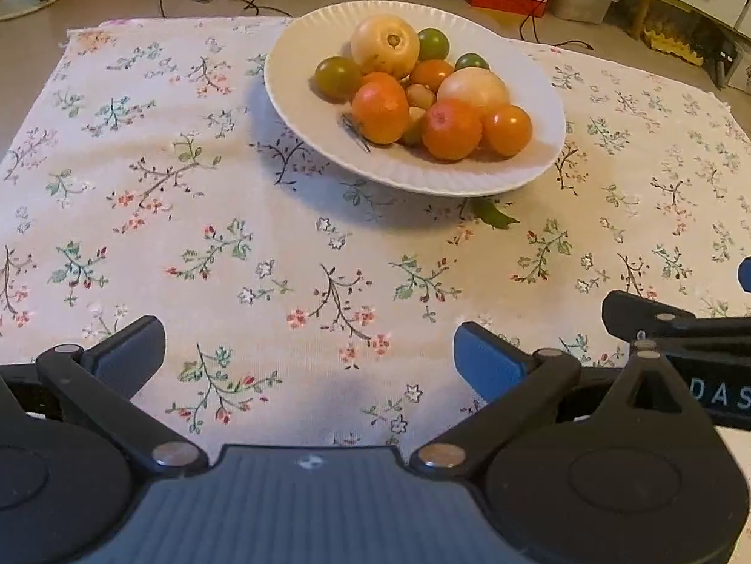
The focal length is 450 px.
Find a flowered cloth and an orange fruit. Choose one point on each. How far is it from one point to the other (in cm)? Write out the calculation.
Flowered cloth: at (311, 295), depth ≈ 23.7 cm
Orange fruit: at (452, 125), depth ≈ 25.0 cm
Offset in the image plane ≈ 12.6 cm
Depth offset = 25.0 - 23.7 = 1.3 cm
Total distance = √(offset in the image plane² + depth offset²) = √(12.6² + 1.3²) = 12.7 cm
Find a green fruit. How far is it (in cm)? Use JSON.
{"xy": [436, 46], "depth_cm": 31.5}
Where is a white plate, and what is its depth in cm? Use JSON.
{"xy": [321, 35], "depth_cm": 32.1}
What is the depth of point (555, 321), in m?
0.23
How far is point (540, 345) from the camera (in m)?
0.22
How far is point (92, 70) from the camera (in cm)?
34.2
